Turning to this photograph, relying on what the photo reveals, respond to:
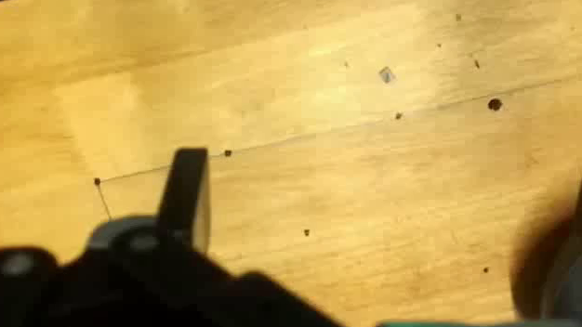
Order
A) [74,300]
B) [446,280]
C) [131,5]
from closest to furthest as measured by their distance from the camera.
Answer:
[74,300]
[131,5]
[446,280]

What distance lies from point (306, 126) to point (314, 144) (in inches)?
0.57

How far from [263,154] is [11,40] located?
19.6 centimetres

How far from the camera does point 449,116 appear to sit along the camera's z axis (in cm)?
48.7

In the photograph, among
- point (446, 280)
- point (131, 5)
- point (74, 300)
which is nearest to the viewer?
point (74, 300)

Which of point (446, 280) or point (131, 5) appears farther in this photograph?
point (446, 280)

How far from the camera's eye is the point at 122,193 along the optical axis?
0.508 metres

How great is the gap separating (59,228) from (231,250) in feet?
0.433

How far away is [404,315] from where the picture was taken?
53.5cm

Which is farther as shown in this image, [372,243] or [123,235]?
[372,243]

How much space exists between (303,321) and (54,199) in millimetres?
458

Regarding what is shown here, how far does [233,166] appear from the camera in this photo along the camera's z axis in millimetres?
500

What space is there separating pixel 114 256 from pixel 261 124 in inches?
15.07

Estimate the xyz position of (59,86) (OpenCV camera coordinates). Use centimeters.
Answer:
(-16.7, -5.5, 48.5)

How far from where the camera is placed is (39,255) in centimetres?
10.9

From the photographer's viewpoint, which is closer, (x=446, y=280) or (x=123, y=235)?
(x=123, y=235)

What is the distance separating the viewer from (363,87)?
0.481 meters

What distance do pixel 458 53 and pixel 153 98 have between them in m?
0.217

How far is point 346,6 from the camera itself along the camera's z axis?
466 mm

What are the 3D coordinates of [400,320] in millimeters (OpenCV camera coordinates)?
(85, 122, 536)

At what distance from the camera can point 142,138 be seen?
495mm

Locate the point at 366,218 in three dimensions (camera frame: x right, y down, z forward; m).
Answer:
(0.056, 0.041, 0.511)

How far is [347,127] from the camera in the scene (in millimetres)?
490
